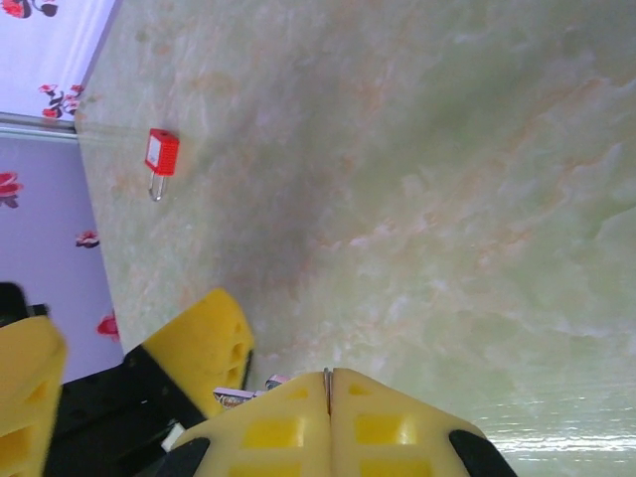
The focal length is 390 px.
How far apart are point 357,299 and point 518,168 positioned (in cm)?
14.1

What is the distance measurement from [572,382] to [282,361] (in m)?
0.230

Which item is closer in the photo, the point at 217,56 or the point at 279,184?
the point at 279,184

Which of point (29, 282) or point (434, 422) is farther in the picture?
point (29, 282)

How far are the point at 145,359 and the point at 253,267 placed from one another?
20.2cm

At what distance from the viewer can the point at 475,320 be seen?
0.748 ft

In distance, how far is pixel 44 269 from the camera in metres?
0.685

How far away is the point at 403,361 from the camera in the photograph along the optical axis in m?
0.265

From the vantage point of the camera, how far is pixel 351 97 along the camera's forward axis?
0.908ft

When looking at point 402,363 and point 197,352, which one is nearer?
point 197,352

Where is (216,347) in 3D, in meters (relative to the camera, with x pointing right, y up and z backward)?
(-0.048, -0.049, -0.176)

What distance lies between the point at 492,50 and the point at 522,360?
171 millimetres

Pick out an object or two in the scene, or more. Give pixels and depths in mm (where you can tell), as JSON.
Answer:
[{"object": "key", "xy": [328, 375]}, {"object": "red padlock", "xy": [160, 154], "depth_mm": 444}]

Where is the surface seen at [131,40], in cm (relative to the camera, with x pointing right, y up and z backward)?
(-25.7, 27.0, -52.0)

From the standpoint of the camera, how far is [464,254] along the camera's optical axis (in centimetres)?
22.9

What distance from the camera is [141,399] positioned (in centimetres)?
16.3

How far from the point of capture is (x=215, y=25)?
0.384 metres

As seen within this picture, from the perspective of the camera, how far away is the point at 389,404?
73 millimetres
